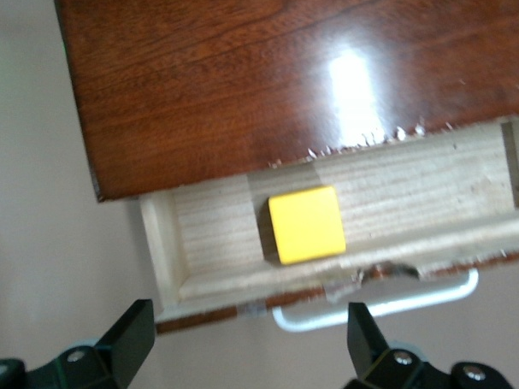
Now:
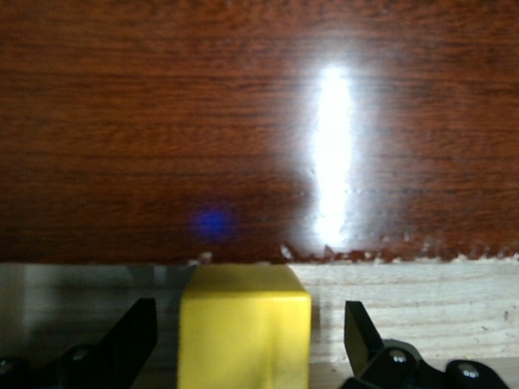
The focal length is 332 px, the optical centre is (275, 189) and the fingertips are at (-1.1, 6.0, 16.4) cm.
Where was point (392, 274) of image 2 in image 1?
[388, 179]
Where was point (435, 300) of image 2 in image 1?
[421, 189]
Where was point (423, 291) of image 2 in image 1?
[412, 185]
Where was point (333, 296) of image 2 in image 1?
[354, 200]
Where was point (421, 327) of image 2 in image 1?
[416, 208]
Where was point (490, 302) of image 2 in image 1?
[459, 183]
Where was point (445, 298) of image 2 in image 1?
[428, 187]
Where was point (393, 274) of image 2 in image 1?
[390, 178]
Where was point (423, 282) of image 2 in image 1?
[411, 179]
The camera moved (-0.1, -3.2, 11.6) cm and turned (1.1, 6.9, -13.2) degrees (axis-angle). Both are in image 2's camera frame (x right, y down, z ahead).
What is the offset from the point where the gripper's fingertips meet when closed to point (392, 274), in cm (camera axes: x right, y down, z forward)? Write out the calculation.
In image 1: (388, 179)
Lens distortion: small
Without the rotation = (388, 179) rotated by (-1.1, -6.9, 13.2) degrees = (344, 206)
Shift in y = 206 - 274 = -68 px
Pixels from centre = 206 - 189 = 17 px
Depth = (focal length · move down - pixels from centre · move ahead) / shift = (332 · (-3.2) - 17 · 11.6) / (-68) = (-1062.4 - 197.2) / (-68) = -1259.6 / (-68) = 18.5 cm
Right of the camera = (x - centre x) · depth / focal length = (392 - 275) · 18.5 / 332 = 6.5 cm
Down from the camera = (y - centre y) · depth / focal length = (274 - 189) · 18.5 / 332 = 4.7 cm
Offset = (right, down, depth) - fingertips = (6.5, 4.7, 18.5) - (-1.1, 6.0, 16.4) = (7.6, -1.3, 2.1) cm
Between the fingers? no
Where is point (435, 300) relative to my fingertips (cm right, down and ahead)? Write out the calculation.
In image 1: (421, 189)
Lens distortion: small
Without the rotation = (421, 189) rotated by (-1.1, -6.9, 13.2) degrees = (372, 223)
Shift in y = 223 - 300 = -77 px
Pixels from centre = 223 - 189 = 34 px
Depth = (focal length · move down - pixels from centre · move ahead) / shift = (332 · (-3.2) - 34 · 11.6) / (-77) = (-1062.4 - 394.4) / (-77) = -1456.8 / (-77) = 18.9 cm
Right of the camera = (x - centre x) · depth / focal length = (435 - 275) · 18.9 / 332 = 9.1 cm
Down from the camera = (y - centre y) · depth / focal length = (300 - 189) · 18.9 / 332 = 6.3 cm
Offset = (right, down, depth) - fingertips = (9.1, 6.3, 18.9) - (-1.1, 6.0, 16.4) = (10.2, 0.3, 2.5) cm
Between the fingers? no
